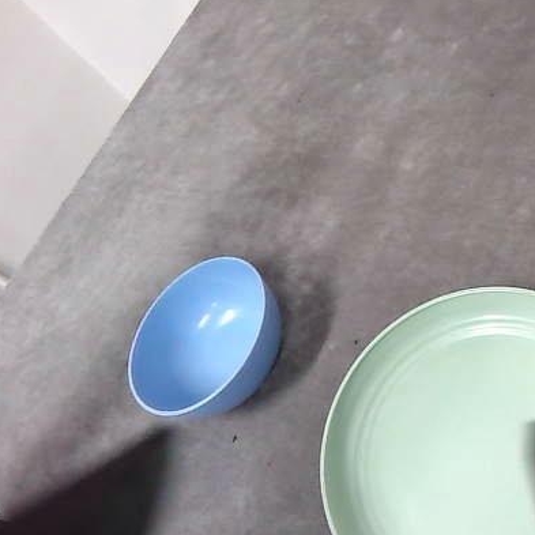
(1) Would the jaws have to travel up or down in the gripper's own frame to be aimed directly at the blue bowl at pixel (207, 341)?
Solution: Down.
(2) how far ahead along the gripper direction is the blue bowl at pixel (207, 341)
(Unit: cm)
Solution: Around 37.0 centimeters.
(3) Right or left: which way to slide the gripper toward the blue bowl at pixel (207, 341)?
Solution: Left.
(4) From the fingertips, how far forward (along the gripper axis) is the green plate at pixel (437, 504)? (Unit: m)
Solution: Around 0.190 meters.
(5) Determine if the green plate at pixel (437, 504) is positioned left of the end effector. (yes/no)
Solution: No.
